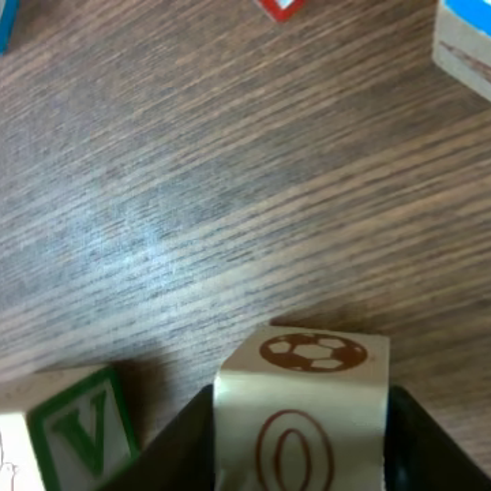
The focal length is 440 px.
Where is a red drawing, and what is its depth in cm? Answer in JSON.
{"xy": [303, 352], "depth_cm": 9.2}
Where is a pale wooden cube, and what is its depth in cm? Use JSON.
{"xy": [40, 437], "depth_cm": 9.6}
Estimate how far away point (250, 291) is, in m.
0.11
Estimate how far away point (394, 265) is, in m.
0.10
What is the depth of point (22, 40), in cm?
11.8
